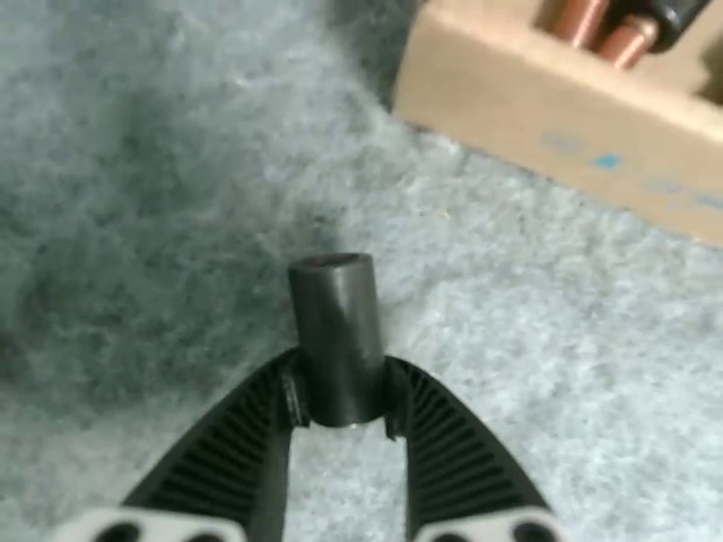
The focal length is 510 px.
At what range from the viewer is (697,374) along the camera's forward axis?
13.4cm

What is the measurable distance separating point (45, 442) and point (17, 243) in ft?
0.160

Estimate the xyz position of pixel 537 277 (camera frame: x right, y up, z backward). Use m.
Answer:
(0.042, -0.002, -0.131)

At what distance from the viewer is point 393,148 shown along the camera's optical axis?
0.426 feet

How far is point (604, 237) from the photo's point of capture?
0.436 ft

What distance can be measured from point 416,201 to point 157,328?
0.235 ft

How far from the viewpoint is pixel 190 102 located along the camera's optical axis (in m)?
0.127

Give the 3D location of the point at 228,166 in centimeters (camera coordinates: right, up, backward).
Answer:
(-3.7, 2.6, -12.7)

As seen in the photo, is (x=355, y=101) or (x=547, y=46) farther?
(x=355, y=101)

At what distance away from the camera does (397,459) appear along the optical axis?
0.129 metres

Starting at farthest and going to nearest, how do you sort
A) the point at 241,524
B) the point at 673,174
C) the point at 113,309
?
1. the point at 113,309
2. the point at 673,174
3. the point at 241,524

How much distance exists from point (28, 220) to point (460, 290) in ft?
0.353

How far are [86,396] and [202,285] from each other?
39 mm

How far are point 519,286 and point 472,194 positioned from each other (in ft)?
0.087

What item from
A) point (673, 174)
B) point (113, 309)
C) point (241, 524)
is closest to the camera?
point (241, 524)

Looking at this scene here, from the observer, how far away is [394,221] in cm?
12.9

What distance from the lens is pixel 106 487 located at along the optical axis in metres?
0.124

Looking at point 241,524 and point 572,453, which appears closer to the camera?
point 241,524

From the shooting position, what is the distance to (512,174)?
0.132 metres

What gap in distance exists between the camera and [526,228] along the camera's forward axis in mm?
131

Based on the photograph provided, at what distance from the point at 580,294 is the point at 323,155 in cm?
7.5

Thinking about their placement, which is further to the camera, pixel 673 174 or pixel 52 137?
pixel 52 137

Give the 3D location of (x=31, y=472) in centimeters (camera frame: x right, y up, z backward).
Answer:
(-8.4, -4.9, -12.4)
